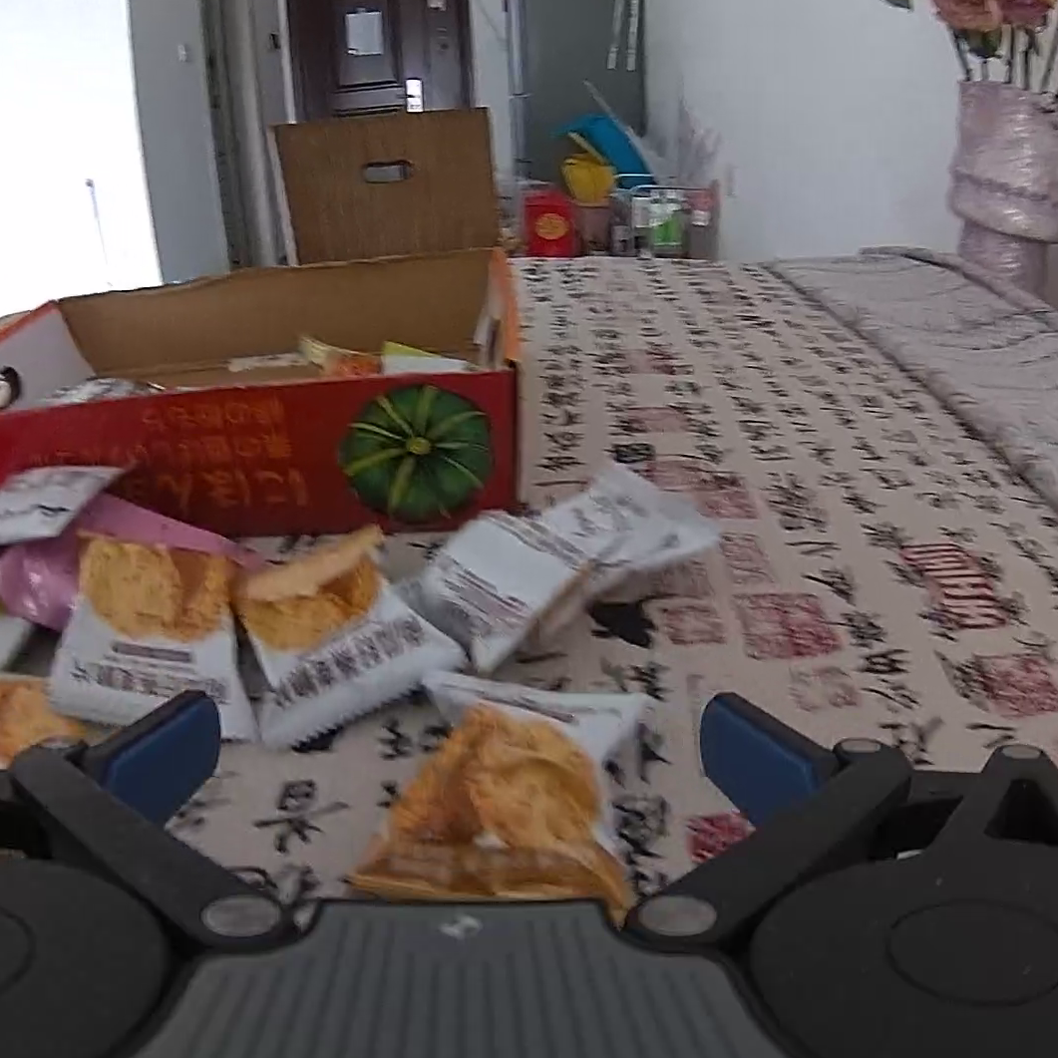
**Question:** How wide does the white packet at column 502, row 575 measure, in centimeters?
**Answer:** 5 cm.

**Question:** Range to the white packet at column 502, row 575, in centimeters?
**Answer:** 23 cm.

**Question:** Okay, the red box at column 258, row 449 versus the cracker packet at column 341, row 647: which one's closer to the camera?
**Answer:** The cracker packet.

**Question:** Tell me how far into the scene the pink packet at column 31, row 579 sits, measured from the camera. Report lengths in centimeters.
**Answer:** 23 cm.

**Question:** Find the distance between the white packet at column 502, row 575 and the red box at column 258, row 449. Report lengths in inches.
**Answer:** 4 in.

